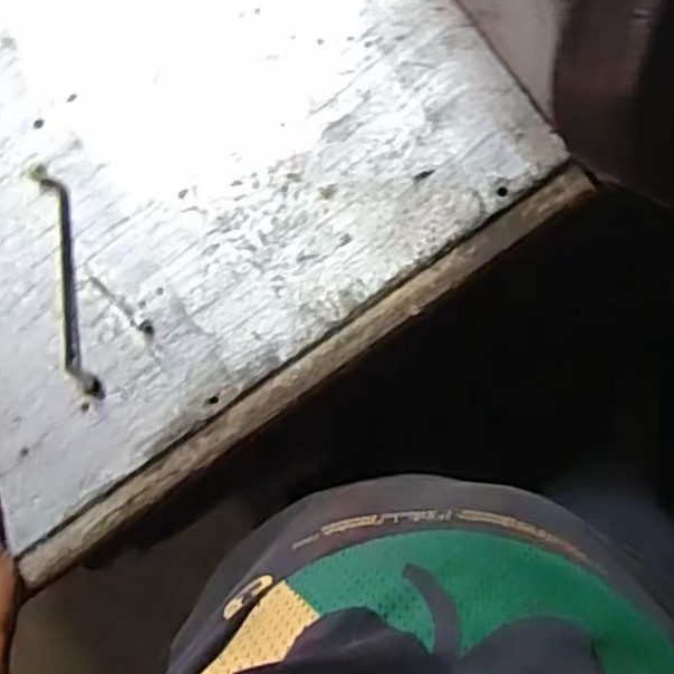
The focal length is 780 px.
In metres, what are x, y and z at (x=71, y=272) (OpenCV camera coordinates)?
(-0.213, -0.052, 0.635)

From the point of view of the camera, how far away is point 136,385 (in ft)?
2.03

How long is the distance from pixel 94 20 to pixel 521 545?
1.802ft

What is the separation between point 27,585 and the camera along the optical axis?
2.053ft

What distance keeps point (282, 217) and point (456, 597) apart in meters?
0.36

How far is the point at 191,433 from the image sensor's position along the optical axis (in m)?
0.61

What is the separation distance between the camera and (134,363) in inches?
24.44

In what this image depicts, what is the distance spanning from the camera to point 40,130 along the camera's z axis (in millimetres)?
653

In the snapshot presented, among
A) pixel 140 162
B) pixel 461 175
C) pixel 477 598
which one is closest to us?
pixel 477 598

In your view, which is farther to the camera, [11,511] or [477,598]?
[11,511]

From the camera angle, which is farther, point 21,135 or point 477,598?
point 21,135

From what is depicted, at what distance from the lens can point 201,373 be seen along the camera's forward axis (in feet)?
2.00

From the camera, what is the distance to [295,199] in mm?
603

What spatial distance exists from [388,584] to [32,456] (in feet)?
1.32

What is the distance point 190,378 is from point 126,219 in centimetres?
14.1

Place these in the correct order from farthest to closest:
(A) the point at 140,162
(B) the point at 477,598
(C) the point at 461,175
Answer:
(A) the point at 140,162 → (C) the point at 461,175 → (B) the point at 477,598

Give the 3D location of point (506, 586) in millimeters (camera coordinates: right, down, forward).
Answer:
(70, 102, 320)

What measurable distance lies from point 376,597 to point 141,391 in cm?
34.9

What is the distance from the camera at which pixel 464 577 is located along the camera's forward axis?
0.33m

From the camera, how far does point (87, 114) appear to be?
0.65m

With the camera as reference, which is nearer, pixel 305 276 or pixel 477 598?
pixel 477 598

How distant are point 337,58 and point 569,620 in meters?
0.45

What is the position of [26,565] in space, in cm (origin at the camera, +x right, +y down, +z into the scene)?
(-24.1, 17.7, 62.5)
